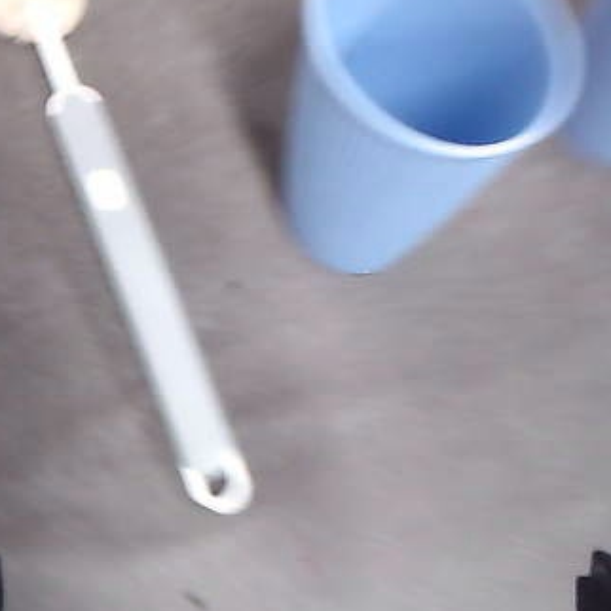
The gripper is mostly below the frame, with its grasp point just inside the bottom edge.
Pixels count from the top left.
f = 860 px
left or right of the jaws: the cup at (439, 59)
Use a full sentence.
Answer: To bring the tool in line with the cup at (439, 59), nudge it right.
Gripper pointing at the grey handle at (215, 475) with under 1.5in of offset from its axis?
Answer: no
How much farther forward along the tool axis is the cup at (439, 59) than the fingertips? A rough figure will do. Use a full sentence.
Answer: In the pointing direction, the distance still to close between the jaws and the cup at (439, 59) is 22cm.
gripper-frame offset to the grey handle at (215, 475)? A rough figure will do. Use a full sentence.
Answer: Measured from the fingertips in the tool frame, the grey handle at (215, 475) lies 3cm to the left, 6cm down and 17cm forward.
